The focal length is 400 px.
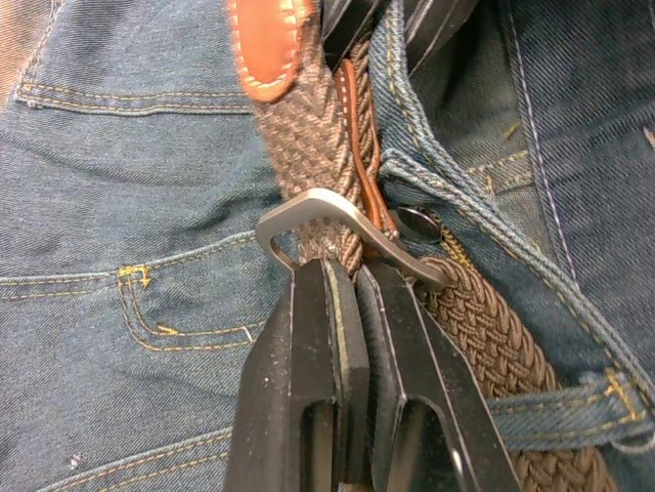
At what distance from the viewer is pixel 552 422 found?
82 mm

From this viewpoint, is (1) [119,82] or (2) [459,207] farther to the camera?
(1) [119,82]

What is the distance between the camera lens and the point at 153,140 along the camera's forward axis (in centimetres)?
18.1

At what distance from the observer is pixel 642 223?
0.110 m

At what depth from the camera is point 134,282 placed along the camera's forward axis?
0.166 metres

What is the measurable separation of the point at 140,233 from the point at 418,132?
12.9 centimetres

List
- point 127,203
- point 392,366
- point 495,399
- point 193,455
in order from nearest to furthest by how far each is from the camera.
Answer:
point 392,366
point 495,399
point 193,455
point 127,203

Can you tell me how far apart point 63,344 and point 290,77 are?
0.156m

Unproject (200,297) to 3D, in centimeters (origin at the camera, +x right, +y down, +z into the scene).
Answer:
(-4.9, 2.0, 15.7)

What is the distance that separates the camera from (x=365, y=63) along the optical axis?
0.096 metres

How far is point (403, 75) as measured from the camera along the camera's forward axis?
0.092m

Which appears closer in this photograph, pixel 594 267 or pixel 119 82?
pixel 594 267

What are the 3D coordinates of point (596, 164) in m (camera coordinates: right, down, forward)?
(0.080, -0.024, 0.117)

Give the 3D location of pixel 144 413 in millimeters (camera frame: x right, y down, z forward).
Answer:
(-71, 66, 157)

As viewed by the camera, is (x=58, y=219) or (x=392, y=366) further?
(x=58, y=219)

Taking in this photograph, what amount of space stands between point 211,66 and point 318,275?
0.471 feet

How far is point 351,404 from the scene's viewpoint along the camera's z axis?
0.065 meters

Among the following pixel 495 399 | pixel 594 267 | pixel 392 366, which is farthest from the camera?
pixel 594 267

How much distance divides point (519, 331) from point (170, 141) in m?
0.158

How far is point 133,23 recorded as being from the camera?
0.654 feet

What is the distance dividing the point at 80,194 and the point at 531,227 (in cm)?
18.9

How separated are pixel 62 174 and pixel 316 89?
15.4 cm

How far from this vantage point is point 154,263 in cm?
16.5
